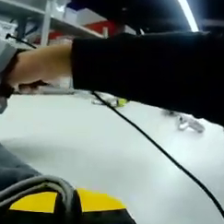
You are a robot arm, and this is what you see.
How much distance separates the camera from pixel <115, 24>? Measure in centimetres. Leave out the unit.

496.6

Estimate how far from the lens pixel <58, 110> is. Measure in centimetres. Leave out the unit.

80.0

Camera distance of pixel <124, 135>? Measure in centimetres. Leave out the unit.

56.3

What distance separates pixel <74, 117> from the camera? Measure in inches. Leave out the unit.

27.5

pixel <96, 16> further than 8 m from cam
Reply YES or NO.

NO

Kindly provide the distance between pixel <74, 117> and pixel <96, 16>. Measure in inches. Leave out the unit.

173.7

